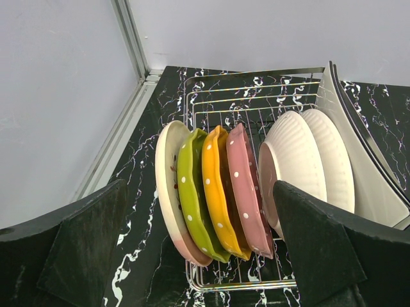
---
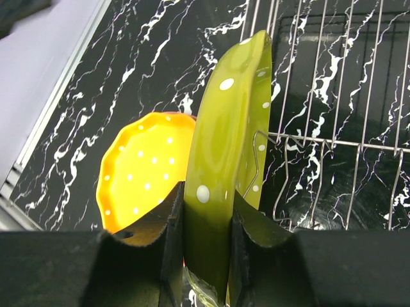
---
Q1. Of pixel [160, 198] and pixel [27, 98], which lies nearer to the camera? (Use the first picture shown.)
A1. pixel [160, 198]

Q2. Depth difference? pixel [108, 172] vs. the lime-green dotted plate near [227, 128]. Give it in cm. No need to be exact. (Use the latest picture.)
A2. 25

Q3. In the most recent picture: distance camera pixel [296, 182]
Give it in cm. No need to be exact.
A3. 31

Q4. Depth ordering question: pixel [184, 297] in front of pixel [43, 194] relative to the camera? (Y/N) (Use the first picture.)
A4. Y

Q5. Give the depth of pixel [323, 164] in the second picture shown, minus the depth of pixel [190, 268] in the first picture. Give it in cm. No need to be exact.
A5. -10

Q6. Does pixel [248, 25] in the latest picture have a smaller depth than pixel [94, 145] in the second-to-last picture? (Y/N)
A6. Y

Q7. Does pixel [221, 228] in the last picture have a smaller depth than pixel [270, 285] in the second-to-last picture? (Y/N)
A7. Y

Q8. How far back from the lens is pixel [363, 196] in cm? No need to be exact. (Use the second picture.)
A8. 28

